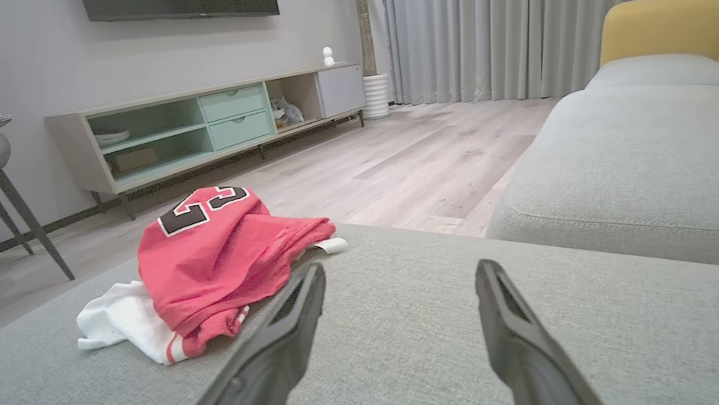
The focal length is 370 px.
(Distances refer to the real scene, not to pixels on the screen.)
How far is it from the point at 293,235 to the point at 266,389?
313 mm

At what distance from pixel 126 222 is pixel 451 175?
1543mm

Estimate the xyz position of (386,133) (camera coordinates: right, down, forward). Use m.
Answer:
(0.206, -0.500, 2.806)

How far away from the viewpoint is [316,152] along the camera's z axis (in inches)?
100.65

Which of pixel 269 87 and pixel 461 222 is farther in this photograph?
pixel 269 87

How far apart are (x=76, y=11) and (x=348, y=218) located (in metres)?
1.614

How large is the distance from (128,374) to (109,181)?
5.750 ft

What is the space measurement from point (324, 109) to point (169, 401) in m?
2.666

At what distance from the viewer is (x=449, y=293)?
292 mm

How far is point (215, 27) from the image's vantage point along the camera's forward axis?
245.0cm

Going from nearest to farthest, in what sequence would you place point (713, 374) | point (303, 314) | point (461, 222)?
1. point (303, 314)
2. point (713, 374)
3. point (461, 222)

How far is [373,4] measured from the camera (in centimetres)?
372.7

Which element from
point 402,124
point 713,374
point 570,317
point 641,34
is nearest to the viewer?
point 713,374

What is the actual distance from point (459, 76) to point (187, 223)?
3.674m

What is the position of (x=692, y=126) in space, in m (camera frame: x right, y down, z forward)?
(0.620, -0.146, 0.649)

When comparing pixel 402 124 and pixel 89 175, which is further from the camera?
pixel 402 124

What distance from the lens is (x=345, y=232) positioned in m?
0.469

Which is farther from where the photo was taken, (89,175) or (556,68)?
(556,68)

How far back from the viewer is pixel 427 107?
369.3 centimetres

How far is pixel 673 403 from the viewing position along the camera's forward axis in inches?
6.46

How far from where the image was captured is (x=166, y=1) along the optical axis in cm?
213.0

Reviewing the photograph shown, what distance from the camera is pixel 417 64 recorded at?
385.5 centimetres

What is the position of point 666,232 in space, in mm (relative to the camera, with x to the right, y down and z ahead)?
(377, 35, 421)
